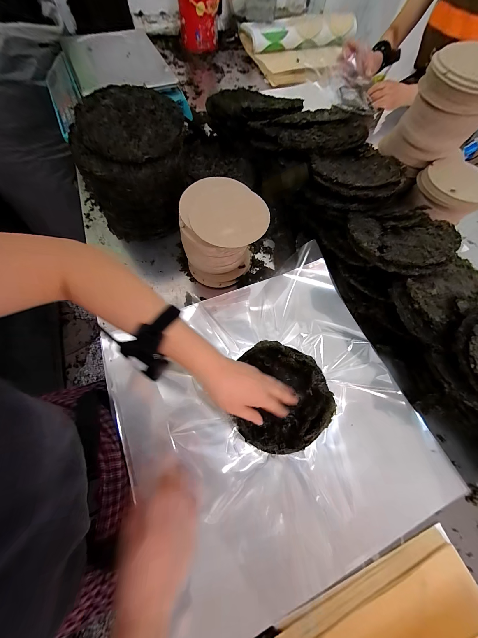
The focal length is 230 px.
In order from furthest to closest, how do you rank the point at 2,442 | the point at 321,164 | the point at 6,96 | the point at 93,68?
the point at 6,96 > the point at 93,68 > the point at 321,164 > the point at 2,442

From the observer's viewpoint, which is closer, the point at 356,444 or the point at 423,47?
the point at 356,444

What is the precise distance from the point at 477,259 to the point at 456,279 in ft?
1.007

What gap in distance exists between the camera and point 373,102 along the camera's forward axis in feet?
2.537

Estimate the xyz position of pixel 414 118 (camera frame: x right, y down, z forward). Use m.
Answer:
(0.374, -0.428, 0.497)

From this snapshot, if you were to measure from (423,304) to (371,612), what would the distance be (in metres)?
0.457

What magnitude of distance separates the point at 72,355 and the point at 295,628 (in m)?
1.244

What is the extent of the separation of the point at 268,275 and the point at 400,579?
55.9 cm

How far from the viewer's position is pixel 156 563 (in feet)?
0.851

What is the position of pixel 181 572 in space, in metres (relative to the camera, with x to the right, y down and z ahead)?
(-0.066, 0.291, 0.268)

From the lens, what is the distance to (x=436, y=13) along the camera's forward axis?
30.00 inches

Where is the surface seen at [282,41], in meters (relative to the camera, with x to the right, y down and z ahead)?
(0.192, -1.214, 1.021)

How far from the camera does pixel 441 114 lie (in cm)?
47.8

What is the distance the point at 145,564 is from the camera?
0.840 ft

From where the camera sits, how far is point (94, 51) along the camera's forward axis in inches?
25.61

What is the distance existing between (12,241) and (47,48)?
0.987 meters

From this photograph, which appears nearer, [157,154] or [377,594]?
[377,594]

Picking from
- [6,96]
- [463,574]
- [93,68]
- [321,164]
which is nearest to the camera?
[463,574]

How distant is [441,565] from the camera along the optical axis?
1.133 ft

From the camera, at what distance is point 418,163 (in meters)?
0.552

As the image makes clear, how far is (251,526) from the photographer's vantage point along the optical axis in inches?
13.80

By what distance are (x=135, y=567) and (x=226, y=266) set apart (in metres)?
0.457
